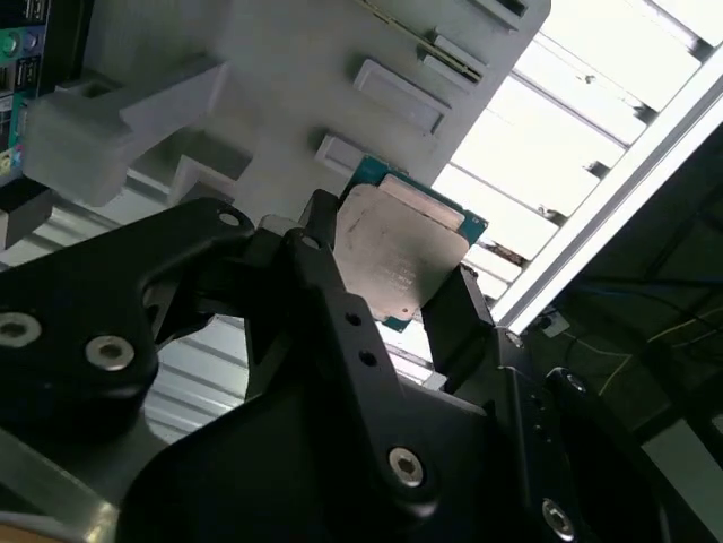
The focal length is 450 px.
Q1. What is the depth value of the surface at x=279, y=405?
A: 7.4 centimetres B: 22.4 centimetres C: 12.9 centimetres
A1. A

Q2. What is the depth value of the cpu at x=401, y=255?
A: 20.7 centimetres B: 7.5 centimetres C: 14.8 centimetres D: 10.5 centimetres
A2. C

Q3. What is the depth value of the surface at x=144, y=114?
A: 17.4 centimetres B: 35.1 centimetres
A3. A

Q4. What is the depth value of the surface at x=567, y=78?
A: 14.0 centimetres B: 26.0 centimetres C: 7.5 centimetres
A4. B

